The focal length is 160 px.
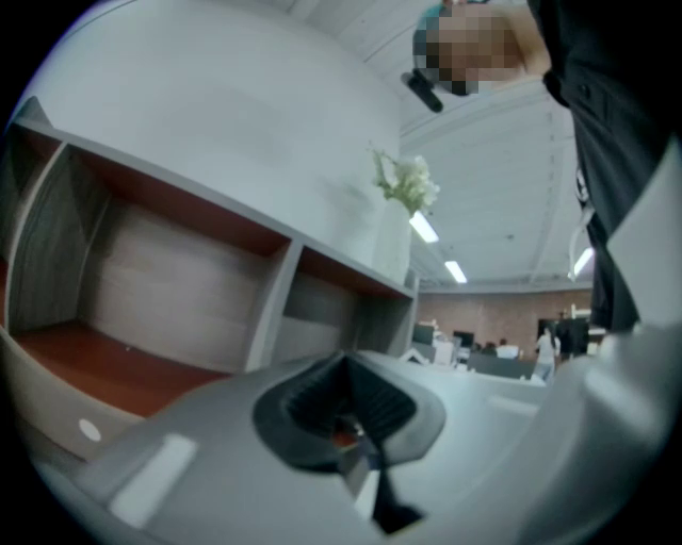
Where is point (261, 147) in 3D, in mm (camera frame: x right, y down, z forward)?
(-164, -254, 258)

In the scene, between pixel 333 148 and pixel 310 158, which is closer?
pixel 310 158

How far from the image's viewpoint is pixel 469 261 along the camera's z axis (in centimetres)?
304.0

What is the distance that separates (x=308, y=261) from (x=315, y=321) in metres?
0.15

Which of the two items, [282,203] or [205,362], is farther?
[282,203]

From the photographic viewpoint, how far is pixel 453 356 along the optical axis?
1747 mm

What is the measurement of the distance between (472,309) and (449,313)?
2.227 ft

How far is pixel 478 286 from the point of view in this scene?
3.65 m

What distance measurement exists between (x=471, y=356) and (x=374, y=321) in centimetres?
201.4

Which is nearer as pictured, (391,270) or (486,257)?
(391,270)

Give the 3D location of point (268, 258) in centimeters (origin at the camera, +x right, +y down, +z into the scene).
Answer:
(-11.9, -2.2, 24.3)

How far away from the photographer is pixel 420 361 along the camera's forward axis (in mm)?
168

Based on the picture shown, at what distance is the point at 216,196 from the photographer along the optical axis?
0.368ft

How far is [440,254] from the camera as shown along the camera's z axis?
2.95 meters

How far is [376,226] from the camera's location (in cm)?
47.5

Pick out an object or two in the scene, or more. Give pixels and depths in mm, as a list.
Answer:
- vase (394, 240): 300 mm

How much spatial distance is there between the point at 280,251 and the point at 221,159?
0.23 meters

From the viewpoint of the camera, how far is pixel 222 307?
203mm
